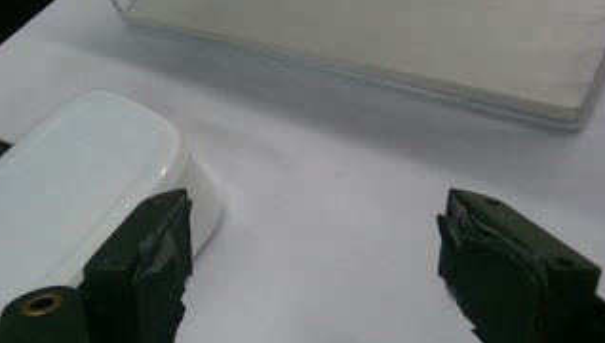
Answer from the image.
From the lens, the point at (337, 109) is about 26.7 centimeters away.
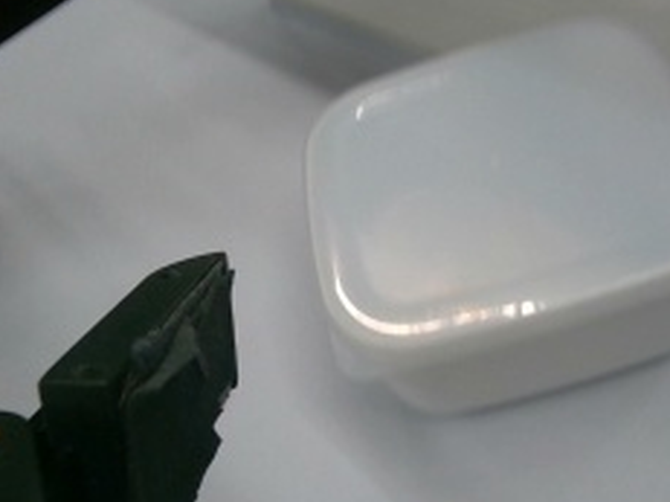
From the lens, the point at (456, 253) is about 17.6 centimeters away.
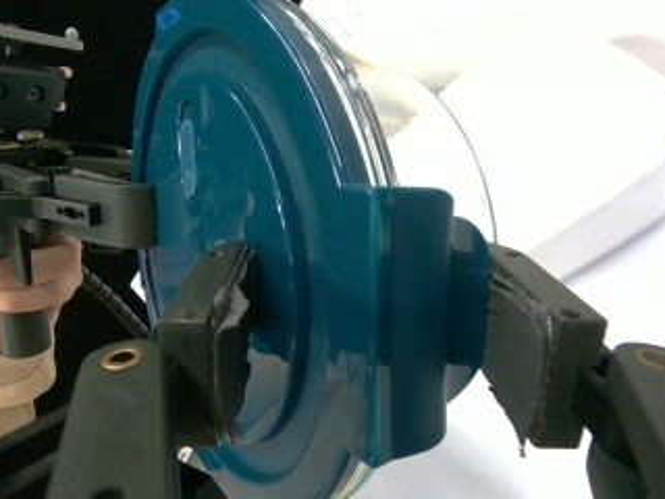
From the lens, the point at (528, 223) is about 19.5 centimeters away.
